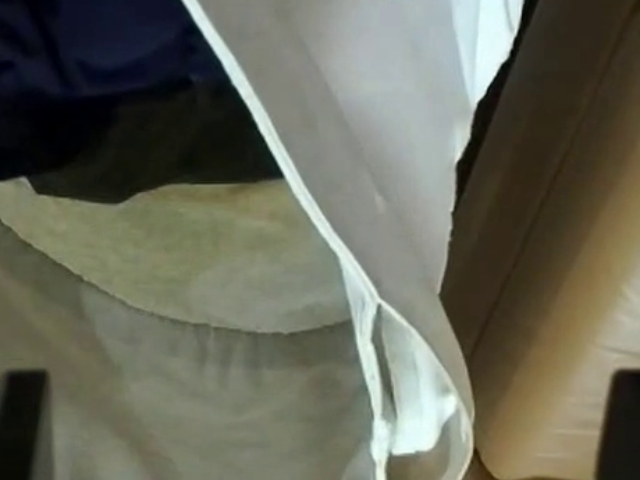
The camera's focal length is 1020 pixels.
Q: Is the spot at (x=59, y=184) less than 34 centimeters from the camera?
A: no
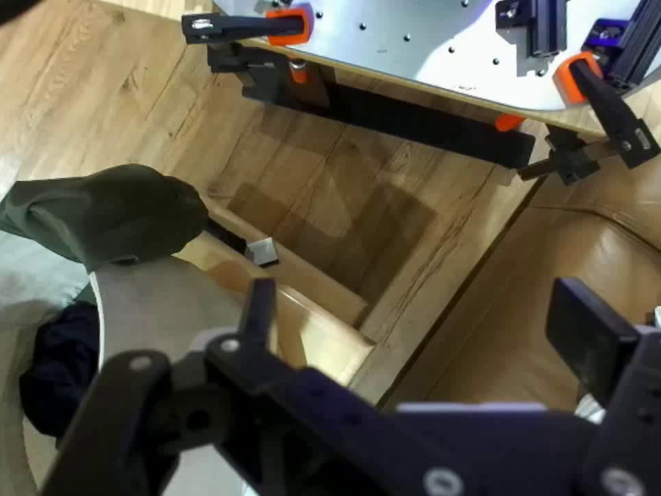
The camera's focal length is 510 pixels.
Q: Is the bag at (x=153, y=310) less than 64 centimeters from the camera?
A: yes
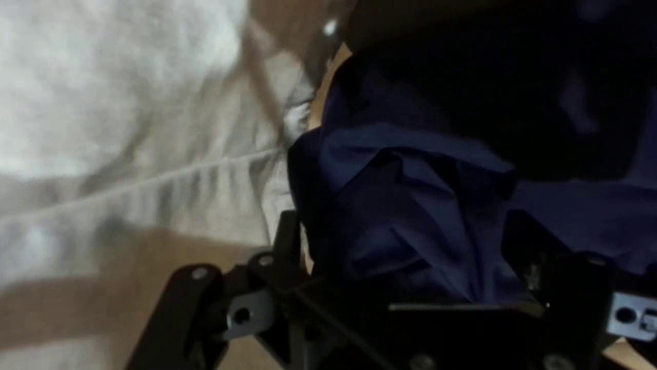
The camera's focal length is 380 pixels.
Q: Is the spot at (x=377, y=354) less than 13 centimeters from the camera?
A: yes
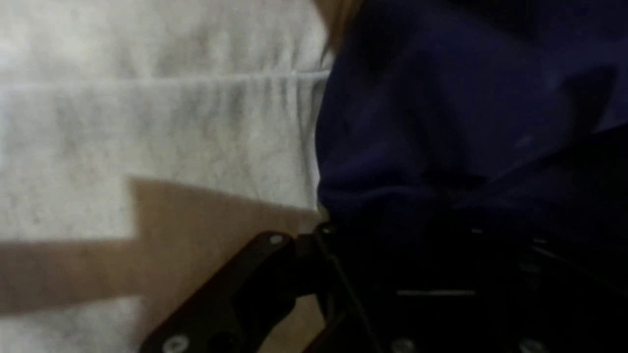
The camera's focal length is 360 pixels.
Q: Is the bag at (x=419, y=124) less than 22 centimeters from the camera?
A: yes
